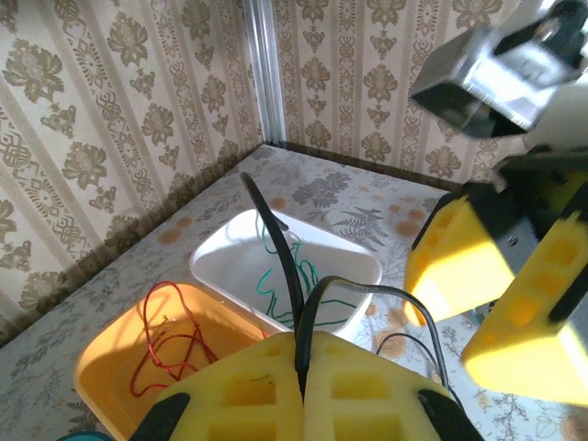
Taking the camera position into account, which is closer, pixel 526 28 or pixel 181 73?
pixel 526 28

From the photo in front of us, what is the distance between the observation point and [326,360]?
0.248 ft

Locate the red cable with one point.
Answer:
(159,363)

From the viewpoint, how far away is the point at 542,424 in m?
0.361

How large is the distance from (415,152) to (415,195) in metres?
0.106

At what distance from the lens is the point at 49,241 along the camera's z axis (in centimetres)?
50.8

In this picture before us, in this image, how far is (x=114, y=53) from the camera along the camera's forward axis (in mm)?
510

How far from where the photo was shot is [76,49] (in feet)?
1.530

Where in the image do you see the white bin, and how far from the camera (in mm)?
(230, 243), 556 mm

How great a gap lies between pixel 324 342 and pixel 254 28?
2.467ft

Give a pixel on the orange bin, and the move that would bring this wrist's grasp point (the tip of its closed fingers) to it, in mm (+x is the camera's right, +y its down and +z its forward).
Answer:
(101,367), offset (-227, 135, 315)

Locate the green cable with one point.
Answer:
(302, 267)

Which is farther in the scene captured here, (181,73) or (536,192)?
(181,73)

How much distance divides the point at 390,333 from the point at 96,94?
520mm

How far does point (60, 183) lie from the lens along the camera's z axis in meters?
0.499

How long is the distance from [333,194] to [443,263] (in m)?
0.512

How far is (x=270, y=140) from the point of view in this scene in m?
0.874

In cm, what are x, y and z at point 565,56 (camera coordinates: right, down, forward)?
(8.8, -5.4, 11.6)

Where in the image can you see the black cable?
(280, 248)

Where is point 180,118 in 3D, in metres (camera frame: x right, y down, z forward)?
(-0.210, -0.184, 0.644)

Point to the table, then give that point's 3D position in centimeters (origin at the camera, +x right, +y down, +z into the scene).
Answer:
(386, 207), at (16.0, -2.5, 64.2)

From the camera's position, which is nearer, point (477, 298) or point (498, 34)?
point (498, 34)

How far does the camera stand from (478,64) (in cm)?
12.3
